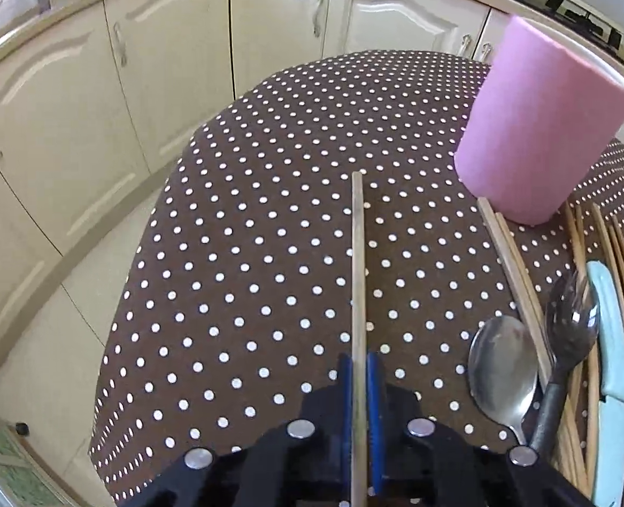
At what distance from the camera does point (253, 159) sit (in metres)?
0.204

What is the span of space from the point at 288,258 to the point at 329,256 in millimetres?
21

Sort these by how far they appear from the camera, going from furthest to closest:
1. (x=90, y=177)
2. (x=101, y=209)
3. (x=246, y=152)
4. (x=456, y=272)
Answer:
(x=101, y=209) > (x=90, y=177) > (x=246, y=152) > (x=456, y=272)

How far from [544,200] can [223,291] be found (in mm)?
173

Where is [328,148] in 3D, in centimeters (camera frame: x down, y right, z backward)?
(-7.0, 1.0, -21.1)

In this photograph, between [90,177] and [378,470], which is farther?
[90,177]

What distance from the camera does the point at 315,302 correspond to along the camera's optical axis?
0.150 m

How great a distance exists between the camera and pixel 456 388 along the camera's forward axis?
0.415 ft

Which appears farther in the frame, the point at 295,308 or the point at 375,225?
the point at 375,225

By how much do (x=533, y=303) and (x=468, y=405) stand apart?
0.063 m

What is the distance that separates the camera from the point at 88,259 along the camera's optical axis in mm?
948

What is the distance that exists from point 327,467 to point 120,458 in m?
0.105

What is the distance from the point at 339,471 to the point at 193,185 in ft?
0.573

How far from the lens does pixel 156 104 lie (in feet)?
2.932

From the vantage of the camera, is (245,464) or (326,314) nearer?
(245,464)

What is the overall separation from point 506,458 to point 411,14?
836 mm

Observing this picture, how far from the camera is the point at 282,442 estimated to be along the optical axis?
0.069 meters

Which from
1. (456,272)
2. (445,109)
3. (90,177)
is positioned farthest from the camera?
(90,177)

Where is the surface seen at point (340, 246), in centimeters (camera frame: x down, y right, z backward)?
(-0.3, 1.5, -16.8)

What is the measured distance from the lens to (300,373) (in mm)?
131

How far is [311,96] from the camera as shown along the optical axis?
0.248 m

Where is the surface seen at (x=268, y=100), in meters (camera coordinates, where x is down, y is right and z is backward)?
(-0.123, -0.038, -0.244)

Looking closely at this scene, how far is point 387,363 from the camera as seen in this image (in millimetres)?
134
